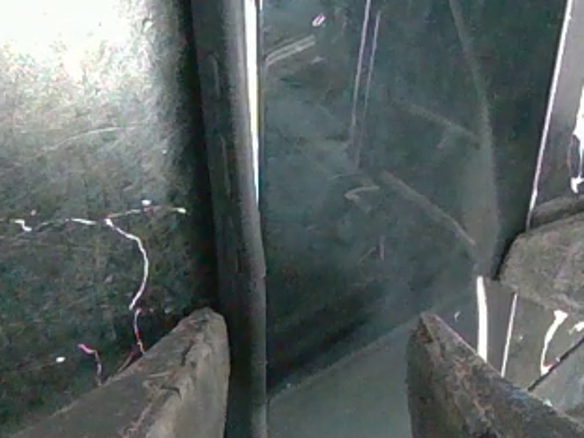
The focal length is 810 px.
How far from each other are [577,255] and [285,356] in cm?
6.5

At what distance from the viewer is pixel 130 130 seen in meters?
0.124

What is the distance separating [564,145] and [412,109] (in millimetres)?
86

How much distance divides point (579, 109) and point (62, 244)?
0.460 ft

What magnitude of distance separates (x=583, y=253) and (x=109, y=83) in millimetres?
101

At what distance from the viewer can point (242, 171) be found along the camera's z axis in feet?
0.411

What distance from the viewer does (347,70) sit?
127mm

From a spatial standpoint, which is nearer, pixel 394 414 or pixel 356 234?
pixel 356 234

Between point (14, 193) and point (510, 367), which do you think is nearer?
point (14, 193)

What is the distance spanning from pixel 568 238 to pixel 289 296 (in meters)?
0.062

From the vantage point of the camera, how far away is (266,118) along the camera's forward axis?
122 mm

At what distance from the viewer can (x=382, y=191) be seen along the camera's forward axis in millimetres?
144

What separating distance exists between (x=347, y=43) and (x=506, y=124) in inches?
1.82

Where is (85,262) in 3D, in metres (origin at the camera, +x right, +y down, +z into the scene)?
(-0.032, 0.007, 0.128)

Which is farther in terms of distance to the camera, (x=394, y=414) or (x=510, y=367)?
(x=510, y=367)

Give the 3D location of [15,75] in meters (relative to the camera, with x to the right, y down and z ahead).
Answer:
(-0.037, -0.019, 0.110)

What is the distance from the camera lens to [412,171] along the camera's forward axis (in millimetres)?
146

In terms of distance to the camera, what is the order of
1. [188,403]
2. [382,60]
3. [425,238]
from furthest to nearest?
[425,238] → [382,60] → [188,403]

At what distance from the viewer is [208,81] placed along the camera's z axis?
0.402 ft

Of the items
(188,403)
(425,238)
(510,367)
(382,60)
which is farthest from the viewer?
(510,367)

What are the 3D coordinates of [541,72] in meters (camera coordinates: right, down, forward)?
(0.049, -0.028, 0.155)

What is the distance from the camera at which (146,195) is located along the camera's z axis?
0.428ft

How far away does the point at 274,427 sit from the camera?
0.153 meters
